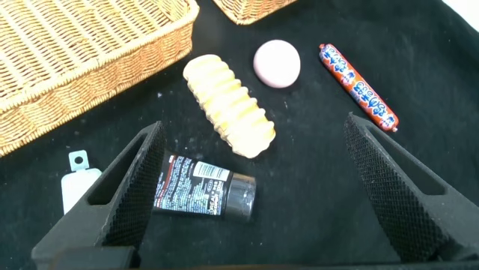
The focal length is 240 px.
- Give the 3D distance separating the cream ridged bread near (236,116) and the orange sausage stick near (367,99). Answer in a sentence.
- They're about 223 millimetres apart.
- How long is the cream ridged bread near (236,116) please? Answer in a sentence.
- I'd put the cream ridged bread near (236,116) at 143 millimetres.
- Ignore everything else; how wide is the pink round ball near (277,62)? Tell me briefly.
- Approximately 65 millimetres.
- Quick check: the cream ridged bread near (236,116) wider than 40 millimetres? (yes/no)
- Yes
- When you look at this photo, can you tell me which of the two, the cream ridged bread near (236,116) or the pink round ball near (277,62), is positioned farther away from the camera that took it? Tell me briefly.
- The pink round ball, by depth.
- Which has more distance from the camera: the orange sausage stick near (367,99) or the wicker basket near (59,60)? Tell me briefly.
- The orange sausage stick.
